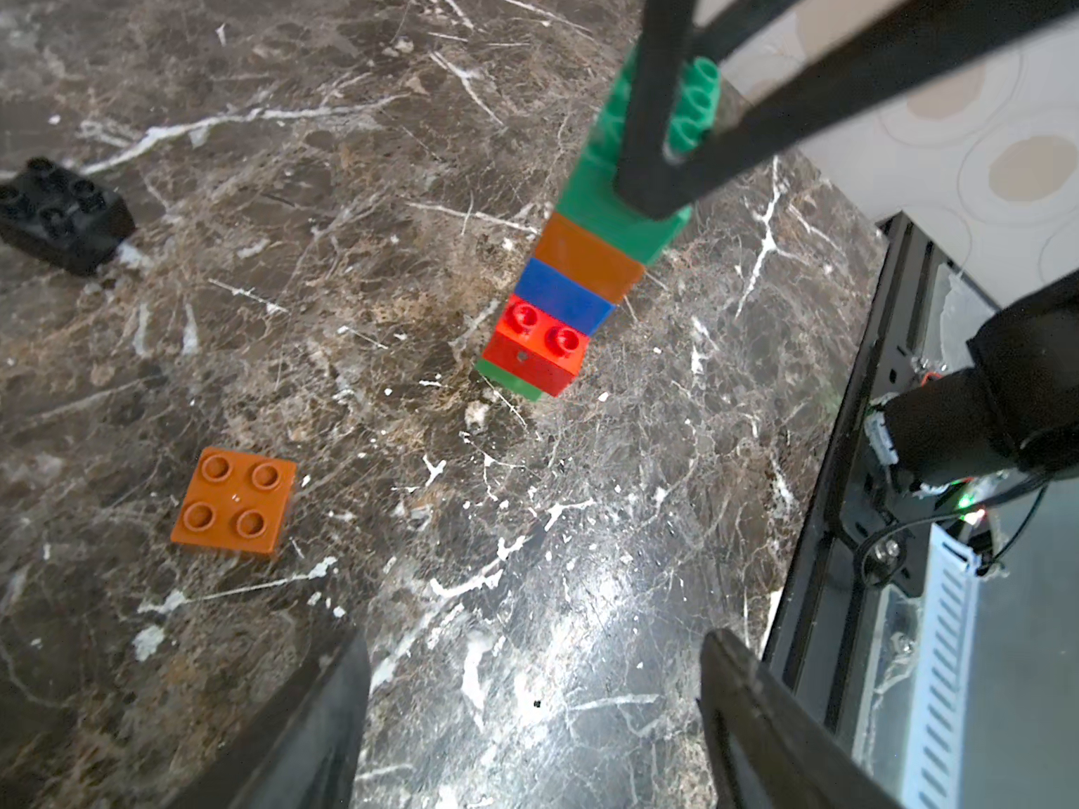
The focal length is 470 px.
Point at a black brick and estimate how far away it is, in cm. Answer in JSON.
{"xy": [57, 214], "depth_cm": 18.4}
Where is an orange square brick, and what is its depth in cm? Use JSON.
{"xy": [234, 501], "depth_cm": 16.9}
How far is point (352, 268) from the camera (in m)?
0.246
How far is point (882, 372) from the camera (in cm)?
37.2
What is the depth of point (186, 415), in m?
0.191
